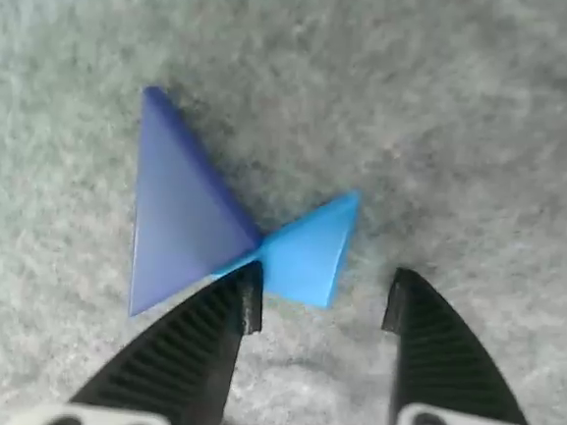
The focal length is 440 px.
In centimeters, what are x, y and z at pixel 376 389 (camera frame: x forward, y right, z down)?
(12.9, 2.7, 5.1)

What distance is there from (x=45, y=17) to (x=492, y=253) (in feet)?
0.408

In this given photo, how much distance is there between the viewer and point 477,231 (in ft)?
0.351

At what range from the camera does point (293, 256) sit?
12.0 cm

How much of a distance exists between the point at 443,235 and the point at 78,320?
0.382ft

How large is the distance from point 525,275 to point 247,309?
7.0 centimetres

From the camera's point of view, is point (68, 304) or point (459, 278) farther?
point (68, 304)

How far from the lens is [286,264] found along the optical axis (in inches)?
4.79

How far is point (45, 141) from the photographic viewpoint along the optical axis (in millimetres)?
123

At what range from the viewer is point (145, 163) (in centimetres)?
11.9

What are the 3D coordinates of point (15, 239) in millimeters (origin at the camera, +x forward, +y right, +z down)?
(140, -83, 9)

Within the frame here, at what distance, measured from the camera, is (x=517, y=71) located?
0.093m

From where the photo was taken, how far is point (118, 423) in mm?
73

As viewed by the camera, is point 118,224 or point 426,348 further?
point 118,224

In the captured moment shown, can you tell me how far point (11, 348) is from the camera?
15.8 cm

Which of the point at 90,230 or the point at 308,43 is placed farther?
the point at 90,230

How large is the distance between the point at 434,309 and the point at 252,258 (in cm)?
5.0

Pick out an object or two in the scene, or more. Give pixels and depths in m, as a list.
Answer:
- light blue triangle (306, 251): 0.118 m
- dark blue triangle (175, 210): 0.123 m
